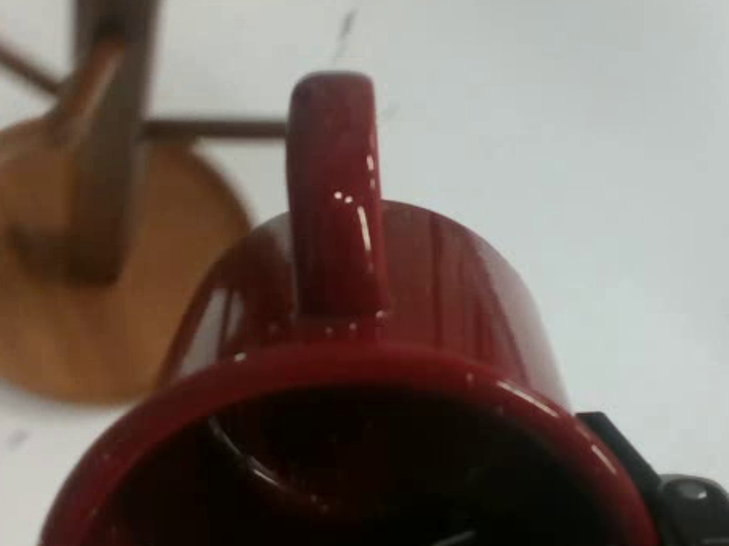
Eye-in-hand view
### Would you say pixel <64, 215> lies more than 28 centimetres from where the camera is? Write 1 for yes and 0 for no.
1

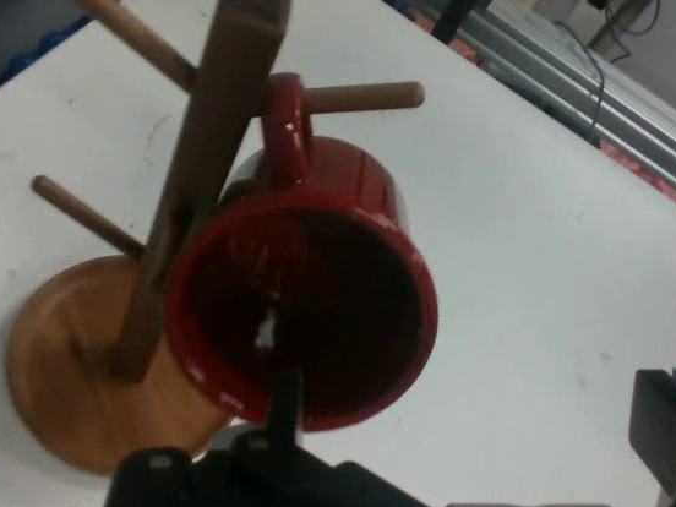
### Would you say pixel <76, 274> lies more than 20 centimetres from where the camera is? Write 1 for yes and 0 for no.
1

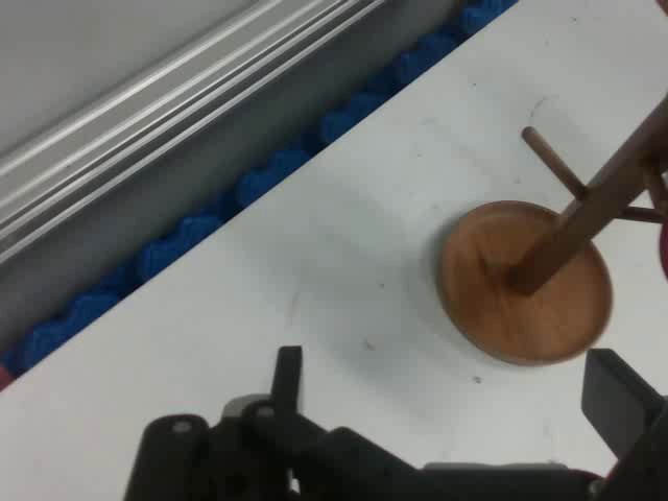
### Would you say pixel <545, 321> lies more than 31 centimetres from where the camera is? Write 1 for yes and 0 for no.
1

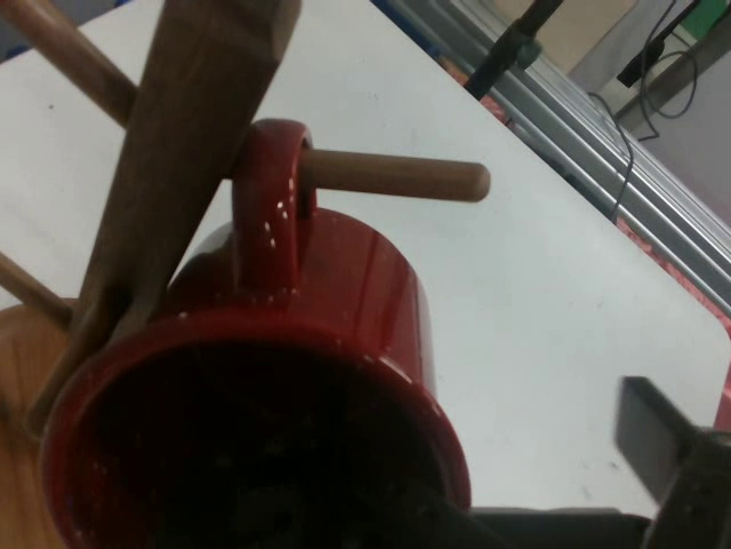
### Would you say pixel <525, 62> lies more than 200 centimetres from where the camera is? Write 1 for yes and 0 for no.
0

